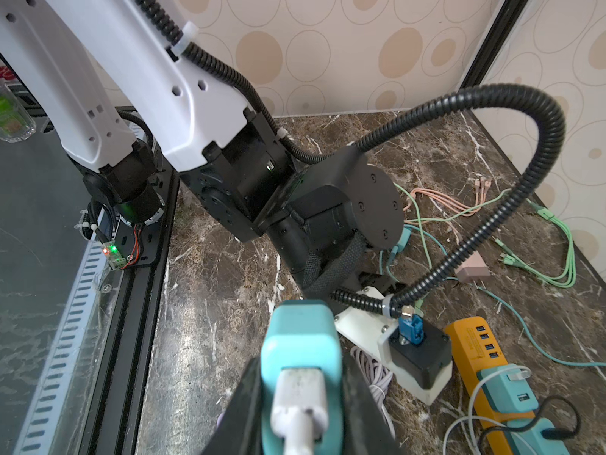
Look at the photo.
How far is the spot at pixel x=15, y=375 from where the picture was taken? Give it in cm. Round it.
Roughly 32 cm.
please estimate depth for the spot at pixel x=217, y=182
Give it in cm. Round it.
Roughly 18 cm.
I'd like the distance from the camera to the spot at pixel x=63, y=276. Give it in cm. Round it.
Roughly 39 cm.
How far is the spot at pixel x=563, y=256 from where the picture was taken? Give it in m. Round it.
Roughly 0.44 m.
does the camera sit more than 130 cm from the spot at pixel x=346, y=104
No.
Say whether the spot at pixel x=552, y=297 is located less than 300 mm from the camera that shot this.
No.
